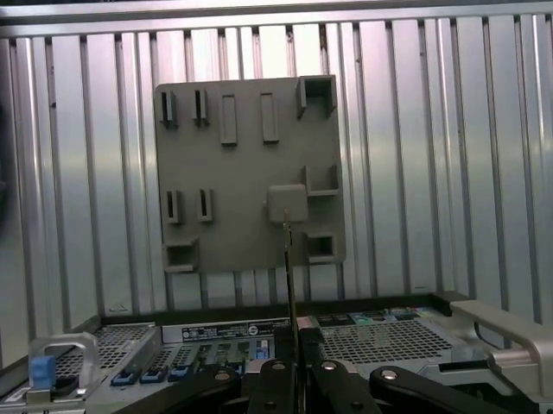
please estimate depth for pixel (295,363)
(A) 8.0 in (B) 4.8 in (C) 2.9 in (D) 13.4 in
(B)
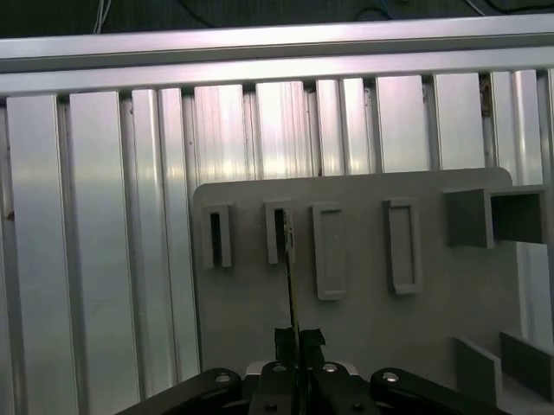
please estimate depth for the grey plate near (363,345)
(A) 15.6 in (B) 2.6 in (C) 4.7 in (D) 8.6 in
(D)
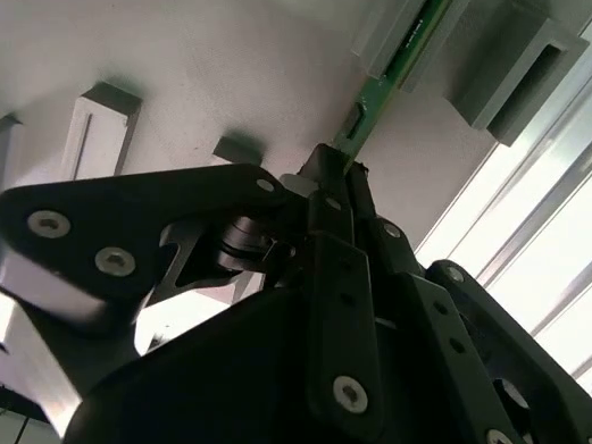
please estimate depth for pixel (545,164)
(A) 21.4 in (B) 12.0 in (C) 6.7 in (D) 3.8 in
(C)
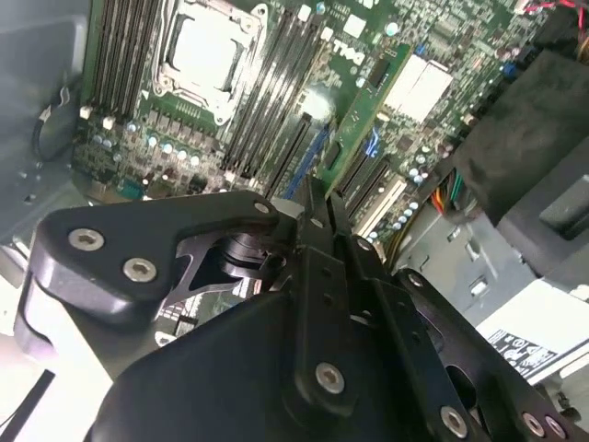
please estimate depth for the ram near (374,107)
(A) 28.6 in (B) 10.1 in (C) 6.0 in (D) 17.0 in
(C)
